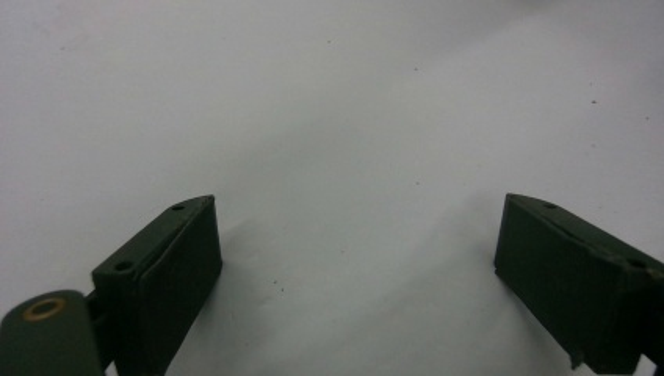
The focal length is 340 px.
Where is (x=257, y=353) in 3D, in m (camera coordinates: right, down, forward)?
(-0.020, 0.045, 0.092)

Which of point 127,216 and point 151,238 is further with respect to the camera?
point 127,216

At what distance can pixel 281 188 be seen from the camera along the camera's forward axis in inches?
4.57

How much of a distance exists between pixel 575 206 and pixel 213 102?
137mm

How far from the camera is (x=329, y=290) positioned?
0.10 meters

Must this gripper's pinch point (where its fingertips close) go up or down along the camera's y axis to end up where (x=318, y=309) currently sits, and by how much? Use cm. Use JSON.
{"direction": "down", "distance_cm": 2.7}

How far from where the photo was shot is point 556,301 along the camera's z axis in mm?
70

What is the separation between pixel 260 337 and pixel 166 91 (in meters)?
0.10

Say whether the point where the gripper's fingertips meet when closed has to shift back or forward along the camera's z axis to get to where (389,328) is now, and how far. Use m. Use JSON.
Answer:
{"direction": "back", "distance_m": 0.019}

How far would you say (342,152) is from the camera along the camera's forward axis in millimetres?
123

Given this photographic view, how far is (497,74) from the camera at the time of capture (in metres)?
0.14

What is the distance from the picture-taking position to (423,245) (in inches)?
4.18

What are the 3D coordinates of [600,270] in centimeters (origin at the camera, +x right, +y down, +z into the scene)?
(4.8, 1.5, 6.0)

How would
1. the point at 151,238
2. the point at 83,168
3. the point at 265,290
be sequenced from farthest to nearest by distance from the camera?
the point at 83,168
the point at 265,290
the point at 151,238

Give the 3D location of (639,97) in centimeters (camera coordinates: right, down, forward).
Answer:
(12.3, -3.6, 13.5)

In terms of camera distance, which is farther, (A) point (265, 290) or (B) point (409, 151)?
(B) point (409, 151)

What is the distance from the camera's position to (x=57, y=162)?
0.403ft

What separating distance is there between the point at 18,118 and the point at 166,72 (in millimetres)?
58

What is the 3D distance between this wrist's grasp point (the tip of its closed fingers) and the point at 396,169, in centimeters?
2.0

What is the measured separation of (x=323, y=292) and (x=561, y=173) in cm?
9.2

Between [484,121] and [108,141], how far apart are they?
143 millimetres

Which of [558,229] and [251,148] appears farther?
[251,148]

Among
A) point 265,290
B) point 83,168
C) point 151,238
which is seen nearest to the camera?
point 151,238

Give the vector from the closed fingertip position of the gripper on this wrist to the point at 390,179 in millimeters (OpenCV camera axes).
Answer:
(11, -11, 4)

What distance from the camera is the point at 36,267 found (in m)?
0.10

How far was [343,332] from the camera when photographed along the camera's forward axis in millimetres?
94
